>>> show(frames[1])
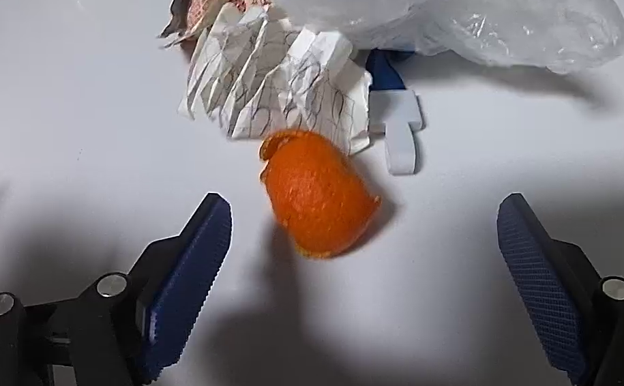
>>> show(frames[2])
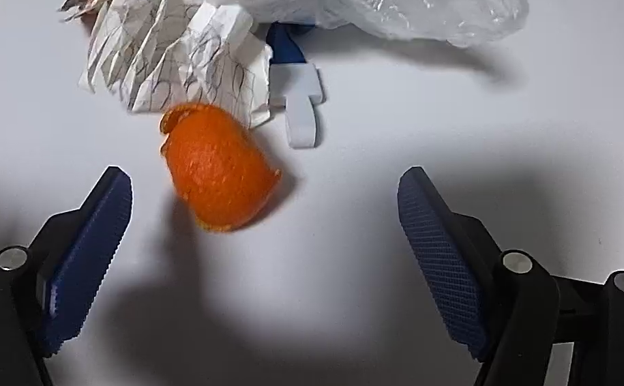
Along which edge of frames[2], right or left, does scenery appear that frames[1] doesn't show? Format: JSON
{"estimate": "right"}
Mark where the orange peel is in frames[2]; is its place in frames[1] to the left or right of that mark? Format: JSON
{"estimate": "right"}
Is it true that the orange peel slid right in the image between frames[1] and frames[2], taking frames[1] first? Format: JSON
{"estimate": "no"}
